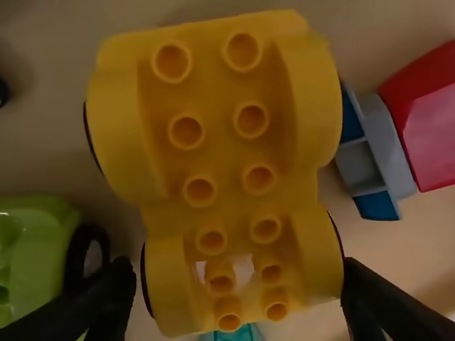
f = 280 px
> Say the red block near (419, 95) is blown rightward. Does it drift toward the middle or the edge of the image?
The edge
> The arm must reach the yellow wheeled block near (214, 115), starting from the red block near (419, 95); which direction across the image is that, left or right?
Left
